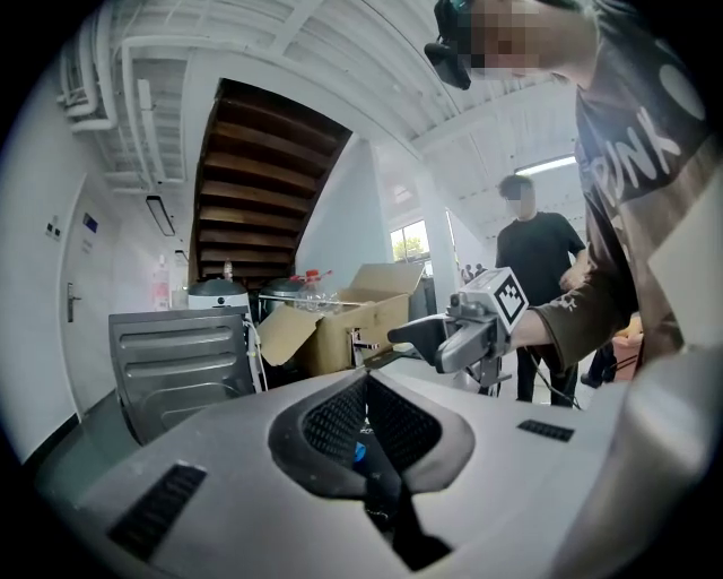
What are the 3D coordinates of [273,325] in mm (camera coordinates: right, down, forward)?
(-438, 180, 773)

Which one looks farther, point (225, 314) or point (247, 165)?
point (247, 165)

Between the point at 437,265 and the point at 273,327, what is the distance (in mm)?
1759

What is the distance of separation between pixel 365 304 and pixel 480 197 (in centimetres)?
348.4

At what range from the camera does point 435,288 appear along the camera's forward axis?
188.7 cm

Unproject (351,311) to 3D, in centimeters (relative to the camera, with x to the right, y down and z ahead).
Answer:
(-4.8, 10.0, 72.8)

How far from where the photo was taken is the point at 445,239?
1.786 metres

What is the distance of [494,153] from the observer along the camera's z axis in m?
1.631

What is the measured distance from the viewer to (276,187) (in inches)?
61.01

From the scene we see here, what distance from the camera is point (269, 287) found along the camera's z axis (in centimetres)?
148.8

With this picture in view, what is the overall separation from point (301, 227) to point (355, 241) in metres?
0.930

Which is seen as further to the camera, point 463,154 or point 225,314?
point 463,154

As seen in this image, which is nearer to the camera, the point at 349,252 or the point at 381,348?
the point at 381,348

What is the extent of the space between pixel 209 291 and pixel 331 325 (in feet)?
3.385

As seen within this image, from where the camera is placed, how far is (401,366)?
26.32 inches

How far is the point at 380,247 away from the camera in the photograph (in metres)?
1.378

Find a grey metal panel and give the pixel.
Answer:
(182, 363)

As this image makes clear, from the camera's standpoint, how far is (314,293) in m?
0.815
